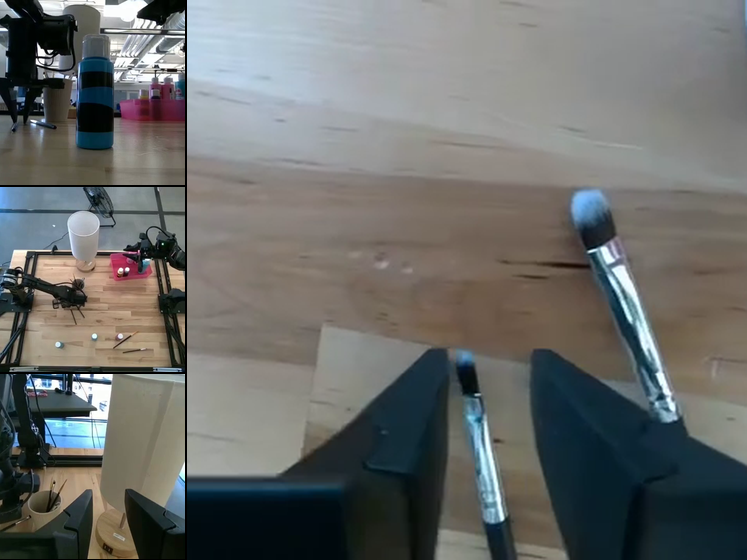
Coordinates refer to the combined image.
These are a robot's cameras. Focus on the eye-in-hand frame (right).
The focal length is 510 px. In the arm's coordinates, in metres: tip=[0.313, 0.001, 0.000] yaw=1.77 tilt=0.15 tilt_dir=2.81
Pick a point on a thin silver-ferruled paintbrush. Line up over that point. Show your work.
Thin silver-ferruled paintbrush: at (478, 444)
Going straight down, the gripper lands at: (486, 372)
Offset right in the picture ≈ -0.002 m
Offset up in the picture ≈ -0.017 m
Picture right, in the arm's axes = (cos(yaw), sin(yaw)) = (cos(1.77), sin(1.77)) = (-0.198, 0.980)
Picture up, in the arm's axes = (-sin(yaw), cos(yaw)) = (-0.980, -0.198)
Move = offset right × picture right + offset up × picture up = -0.002 × (-0.198, 0.980) + (-0.017) × (-0.980, -0.198) = (0.017, 0.001) m
Target = tip + move = (0.313, 0.001) + (0.017, 0.001) = (0.330, 0.002) m
Length of the move = √(0.017² + 0.001²) = 0.017 m
Lined up already (within 0.02 m)? 0.017 < 0.02, so yes
